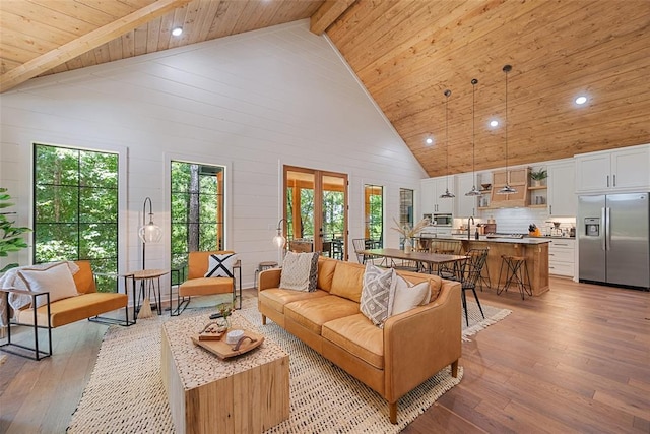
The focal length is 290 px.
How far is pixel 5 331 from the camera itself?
3207 mm

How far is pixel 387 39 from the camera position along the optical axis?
5.56 meters

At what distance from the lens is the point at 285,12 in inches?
202

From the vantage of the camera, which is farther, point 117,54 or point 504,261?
point 504,261

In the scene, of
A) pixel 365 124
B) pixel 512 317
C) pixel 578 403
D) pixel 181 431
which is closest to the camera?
pixel 181 431

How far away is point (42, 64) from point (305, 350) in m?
4.05

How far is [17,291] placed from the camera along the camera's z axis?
2670 millimetres

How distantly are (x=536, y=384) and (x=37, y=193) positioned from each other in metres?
5.69

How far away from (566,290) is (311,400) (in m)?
5.46

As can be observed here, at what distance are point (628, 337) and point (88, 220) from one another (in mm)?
6728

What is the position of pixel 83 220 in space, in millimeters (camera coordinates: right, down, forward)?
(-3312, 42, 3920)

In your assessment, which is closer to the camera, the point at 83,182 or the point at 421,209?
the point at 83,182

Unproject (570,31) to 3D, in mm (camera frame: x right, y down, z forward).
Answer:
(3655, -2769, 4254)

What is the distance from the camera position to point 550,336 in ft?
10.3

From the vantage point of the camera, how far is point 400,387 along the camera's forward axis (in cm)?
183

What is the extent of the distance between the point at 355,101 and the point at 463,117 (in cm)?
249

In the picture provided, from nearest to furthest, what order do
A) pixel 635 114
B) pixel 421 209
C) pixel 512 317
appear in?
pixel 512 317, pixel 635 114, pixel 421 209

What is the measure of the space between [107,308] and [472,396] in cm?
363

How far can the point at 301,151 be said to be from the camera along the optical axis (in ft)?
19.5

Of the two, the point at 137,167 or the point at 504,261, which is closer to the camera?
the point at 137,167

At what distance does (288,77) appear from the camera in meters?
5.75

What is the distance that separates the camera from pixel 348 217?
22.2ft

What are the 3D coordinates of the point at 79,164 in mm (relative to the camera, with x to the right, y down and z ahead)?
(-3351, -722, 3900)
